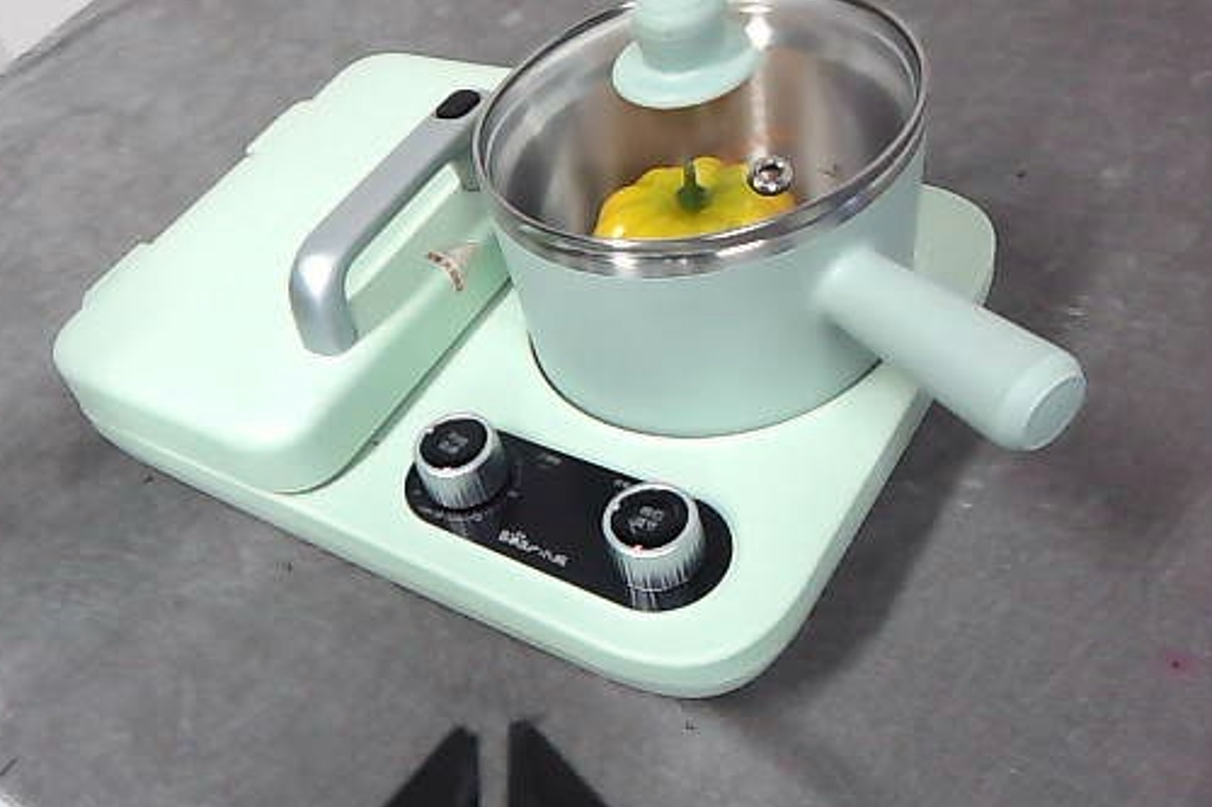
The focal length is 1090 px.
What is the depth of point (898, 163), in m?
0.350
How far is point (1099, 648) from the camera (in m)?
0.379
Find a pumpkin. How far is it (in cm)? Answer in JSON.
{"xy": [692, 202], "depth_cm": 39.8}
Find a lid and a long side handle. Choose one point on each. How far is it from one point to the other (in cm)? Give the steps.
Lid: at (706, 122), depth ~ 38.1 cm
Long side handle: at (951, 359), depth ~ 32.6 cm
Gap in the image plane ~ 10.9 cm
Depth gap = 38.1 - 32.6 = 5.5 cm
Distance = sqrt(gap in the image plane**2 + depth gap**2) = sqrt(10.9**2 + 5.5**2) = 12.2 cm
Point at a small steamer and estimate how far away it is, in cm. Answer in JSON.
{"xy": [723, 308], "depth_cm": 35.9}
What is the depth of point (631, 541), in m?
0.365
